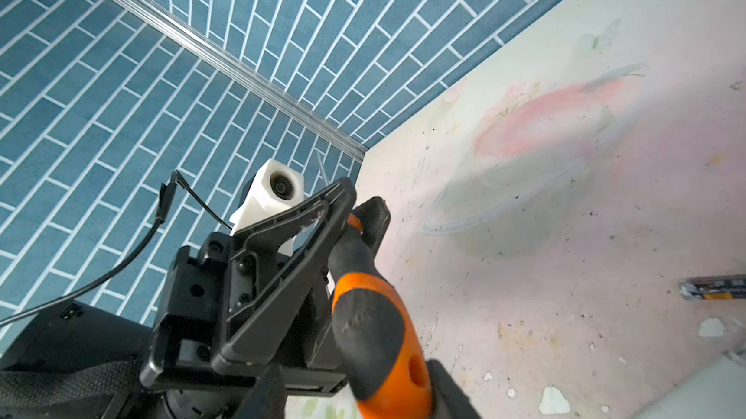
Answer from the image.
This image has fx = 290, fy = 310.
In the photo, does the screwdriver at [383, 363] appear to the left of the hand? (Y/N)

N

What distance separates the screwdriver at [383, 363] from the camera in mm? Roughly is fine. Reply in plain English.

Roughly 79 mm from the viewpoint.

